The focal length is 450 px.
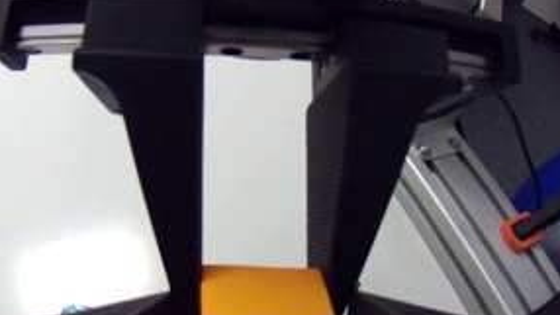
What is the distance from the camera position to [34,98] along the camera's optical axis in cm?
37.8

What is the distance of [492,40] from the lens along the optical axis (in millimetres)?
130

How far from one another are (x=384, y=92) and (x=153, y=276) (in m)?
0.24

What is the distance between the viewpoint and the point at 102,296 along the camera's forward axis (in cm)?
27.2

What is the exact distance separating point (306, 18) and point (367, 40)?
0.02 meters

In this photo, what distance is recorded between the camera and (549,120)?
1.86 m

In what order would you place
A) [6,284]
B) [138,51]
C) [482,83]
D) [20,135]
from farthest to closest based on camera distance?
[20,135], [6,284], [482,83], [138,51]

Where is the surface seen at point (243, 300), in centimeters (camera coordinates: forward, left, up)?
(10.0, 0.8, -3.3)

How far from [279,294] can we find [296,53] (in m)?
0.07

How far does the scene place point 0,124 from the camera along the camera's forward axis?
0.35m

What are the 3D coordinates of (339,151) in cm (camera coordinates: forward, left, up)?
(10.7, -1.4, 0.1)

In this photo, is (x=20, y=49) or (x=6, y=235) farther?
(x=6, y=235)

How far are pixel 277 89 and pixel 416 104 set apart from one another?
34.8cm

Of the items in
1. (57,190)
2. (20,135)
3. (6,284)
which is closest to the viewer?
(6,284)

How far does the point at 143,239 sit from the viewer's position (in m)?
0.31

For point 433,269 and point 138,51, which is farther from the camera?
point 433,269

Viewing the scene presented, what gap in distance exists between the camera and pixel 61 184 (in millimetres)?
323

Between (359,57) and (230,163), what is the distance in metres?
0.27

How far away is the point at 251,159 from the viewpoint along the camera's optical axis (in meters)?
0.38

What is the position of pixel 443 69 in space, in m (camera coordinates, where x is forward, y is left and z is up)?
(0.110, -0.043, 0.023)

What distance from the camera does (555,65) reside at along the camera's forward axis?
2.30 m

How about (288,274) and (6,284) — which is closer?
(288,274)

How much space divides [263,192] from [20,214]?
195 millimetres
